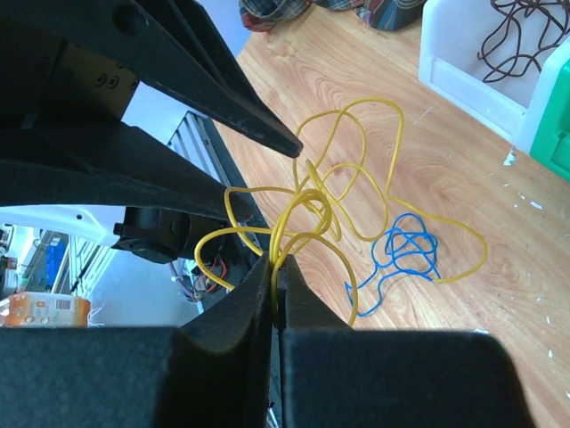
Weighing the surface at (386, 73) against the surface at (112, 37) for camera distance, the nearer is the surface at (112, 37).
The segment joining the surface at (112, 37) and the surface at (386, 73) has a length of 345 millimetres.
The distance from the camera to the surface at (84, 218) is 405 millimetres.
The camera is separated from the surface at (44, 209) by 386 millimetres.
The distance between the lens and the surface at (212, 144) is 649 millimetres.
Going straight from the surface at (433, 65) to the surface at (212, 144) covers 419 millimetres.
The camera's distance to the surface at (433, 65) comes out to 307 millimetres.
